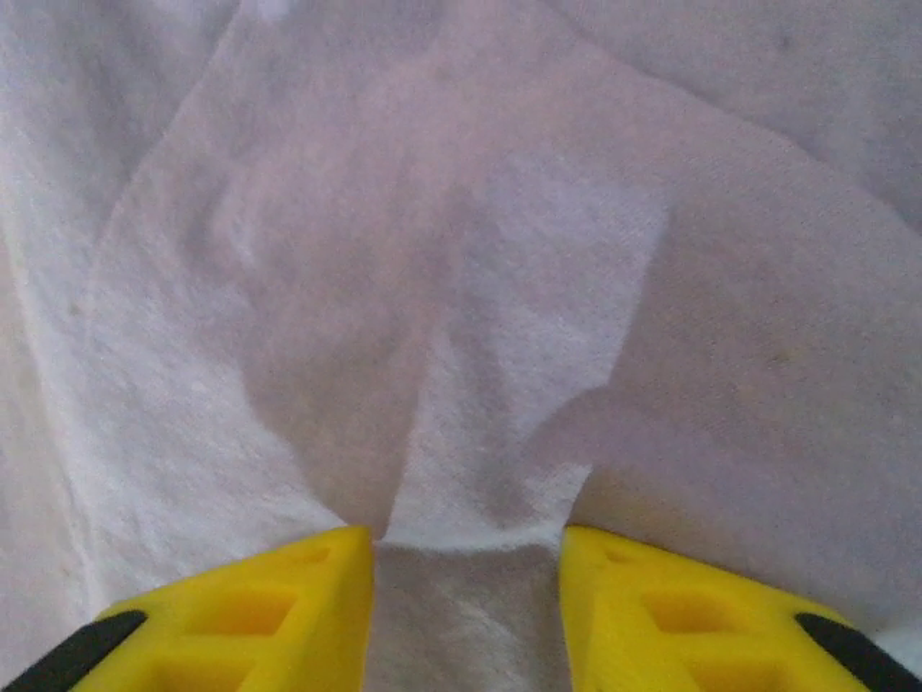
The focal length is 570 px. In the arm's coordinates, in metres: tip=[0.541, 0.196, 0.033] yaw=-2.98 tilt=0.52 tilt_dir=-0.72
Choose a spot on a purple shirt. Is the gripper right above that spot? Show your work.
Purple shirt: at (504, 260)
Going straight down, the gripper lands at: (482, 537)
Error right in the picture: about 0.004 m
Error up in the picture: about 0.048 m
Picture right, in the arm's axes = (cos(yaw), sin(yaw)) = (cos(-2.98), sin(-2.98)) = (-0.987, -0.161)
Picture up, in the arm's axes = (-sin(yaw), cos(yaw)) = (0.161, -0.987)
Move = error right * picture right + error up * picture up = 0.004 * (-0.987, -0.161) + 0.048 * (0.161, -0.987) = (0.004, -0.048) m
Target = tip + move = (0.541, 0.196) + (0.004, -0.048) = (0.545, 0.148) m
Distance to move = sqrt(0.004^2 + (-0.048)^2) = 0.048 m
Lined up (within 0.02 m)? 0.048 >= 0.02, so no
